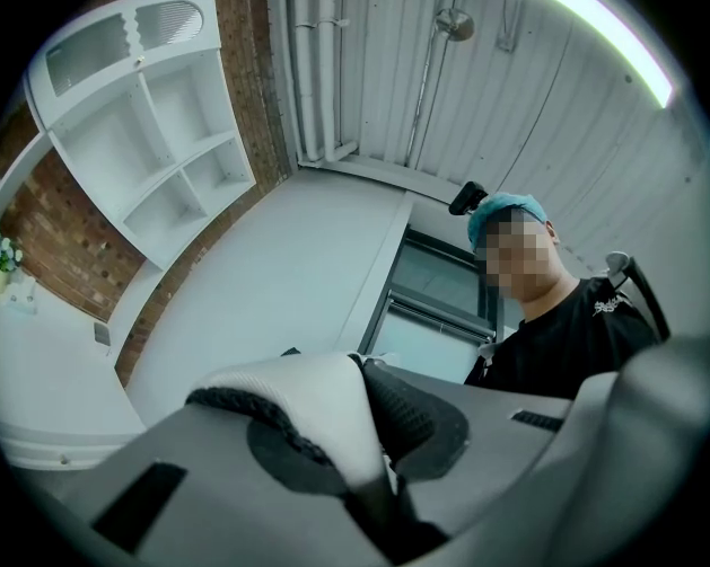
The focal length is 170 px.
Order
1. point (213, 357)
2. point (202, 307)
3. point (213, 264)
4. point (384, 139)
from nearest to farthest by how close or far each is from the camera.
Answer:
point (213, 357) < point (202, 307) < point (213, 264) < point (384, 139)

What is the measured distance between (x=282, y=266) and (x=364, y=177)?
1.123 meters

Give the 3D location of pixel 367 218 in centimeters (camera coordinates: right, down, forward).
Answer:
(8.5, -45.2, 112.8)

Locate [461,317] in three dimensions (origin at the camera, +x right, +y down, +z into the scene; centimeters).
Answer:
(73.6, 23.6, 106.1)

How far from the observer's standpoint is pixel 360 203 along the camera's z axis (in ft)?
3.976

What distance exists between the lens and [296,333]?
725mm

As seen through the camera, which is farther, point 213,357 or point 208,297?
point 208,297

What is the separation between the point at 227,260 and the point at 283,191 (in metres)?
0.769

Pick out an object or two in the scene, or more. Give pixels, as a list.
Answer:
- white strap [316,401]

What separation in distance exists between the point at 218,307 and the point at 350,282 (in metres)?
0.716

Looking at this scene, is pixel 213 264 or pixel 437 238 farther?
pixel 437 238

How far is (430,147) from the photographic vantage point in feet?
3.570

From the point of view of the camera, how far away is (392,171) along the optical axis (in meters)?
1.259

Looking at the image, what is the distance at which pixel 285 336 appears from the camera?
713 millimetres

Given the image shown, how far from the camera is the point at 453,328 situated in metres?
1.063

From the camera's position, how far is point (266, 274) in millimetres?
866

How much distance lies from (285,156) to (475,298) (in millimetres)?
2096

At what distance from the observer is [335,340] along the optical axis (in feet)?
2.360
